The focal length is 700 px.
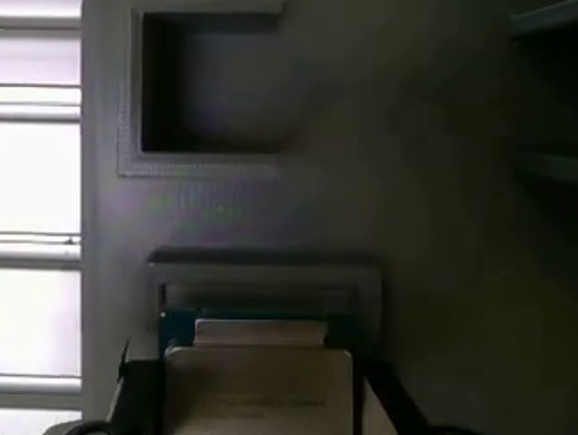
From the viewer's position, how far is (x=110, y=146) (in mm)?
173

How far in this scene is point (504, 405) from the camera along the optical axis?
0.196 metres

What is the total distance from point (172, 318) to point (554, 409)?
10.6 cm

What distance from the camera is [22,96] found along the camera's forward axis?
0.581ft

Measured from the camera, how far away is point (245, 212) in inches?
7.08

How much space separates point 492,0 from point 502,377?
0.319ft

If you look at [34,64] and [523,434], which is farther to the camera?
[523,434]

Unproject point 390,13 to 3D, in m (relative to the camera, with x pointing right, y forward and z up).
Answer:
(0.025, 0.176, 0.051)

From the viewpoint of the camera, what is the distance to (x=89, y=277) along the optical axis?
0.178 meters

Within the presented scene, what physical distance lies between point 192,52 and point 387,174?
0.191 ft

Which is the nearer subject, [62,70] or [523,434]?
[62,70]

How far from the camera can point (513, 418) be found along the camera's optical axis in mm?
197

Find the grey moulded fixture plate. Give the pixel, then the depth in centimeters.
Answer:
(433, 199), 18.5 centimeters

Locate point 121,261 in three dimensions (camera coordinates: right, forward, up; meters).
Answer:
(-0.043, 0.178, -0.011)

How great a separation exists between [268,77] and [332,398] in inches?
3.07

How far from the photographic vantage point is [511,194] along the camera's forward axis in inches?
7.35

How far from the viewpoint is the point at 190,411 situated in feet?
0.516
